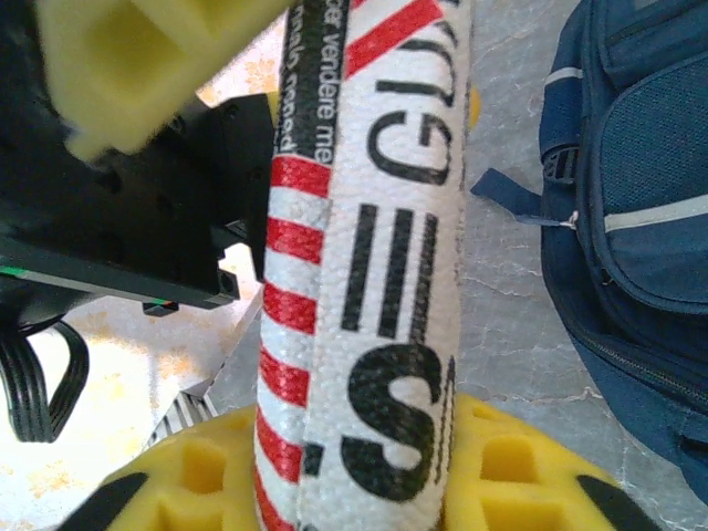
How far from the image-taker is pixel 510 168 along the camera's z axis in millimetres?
412

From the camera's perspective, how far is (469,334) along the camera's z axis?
35.4 cm

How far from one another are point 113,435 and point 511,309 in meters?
0.61

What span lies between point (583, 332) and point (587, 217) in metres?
0.07

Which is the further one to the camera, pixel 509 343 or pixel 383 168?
pixel 509 343

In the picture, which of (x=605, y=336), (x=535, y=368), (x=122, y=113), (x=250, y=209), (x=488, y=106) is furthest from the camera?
(x=488, y=106)

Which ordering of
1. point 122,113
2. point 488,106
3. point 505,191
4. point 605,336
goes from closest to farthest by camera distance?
1. point 122,113
2. point 605,336
3. point 505,191
4. point 488,106

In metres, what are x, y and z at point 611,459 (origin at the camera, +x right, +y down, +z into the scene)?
(0.145, 0.114, 0.246)

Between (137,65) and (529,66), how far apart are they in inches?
19.78

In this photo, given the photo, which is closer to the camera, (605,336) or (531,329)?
(605,336)

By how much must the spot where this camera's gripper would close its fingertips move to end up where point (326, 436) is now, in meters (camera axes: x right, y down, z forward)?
(-0.004, -0.014, -0.041)

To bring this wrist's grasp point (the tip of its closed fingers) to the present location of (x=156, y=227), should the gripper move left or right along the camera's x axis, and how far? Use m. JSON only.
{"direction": "left", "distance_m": 0.047}

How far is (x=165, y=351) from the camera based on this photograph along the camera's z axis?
65.0 centimetres

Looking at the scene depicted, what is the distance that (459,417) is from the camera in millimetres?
81

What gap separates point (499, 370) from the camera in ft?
1.05

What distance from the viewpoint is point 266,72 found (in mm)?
625

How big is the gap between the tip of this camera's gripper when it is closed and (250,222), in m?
0.07

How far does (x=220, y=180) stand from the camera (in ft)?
0.45

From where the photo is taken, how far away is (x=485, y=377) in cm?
32.6

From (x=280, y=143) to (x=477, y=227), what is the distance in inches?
14.43

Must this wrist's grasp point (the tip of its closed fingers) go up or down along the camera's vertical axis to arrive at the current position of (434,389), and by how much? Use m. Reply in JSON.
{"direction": "up", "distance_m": 0.019}

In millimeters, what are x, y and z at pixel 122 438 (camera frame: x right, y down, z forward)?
(-358, 268, 649)

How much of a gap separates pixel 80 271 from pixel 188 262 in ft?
0.10

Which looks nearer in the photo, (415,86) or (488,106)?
(415,86)

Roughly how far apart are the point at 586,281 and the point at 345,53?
0.26 m

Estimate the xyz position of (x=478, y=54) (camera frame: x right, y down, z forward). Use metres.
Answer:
(0.153, -0.265, 0.549)

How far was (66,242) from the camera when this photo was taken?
0.238 feet
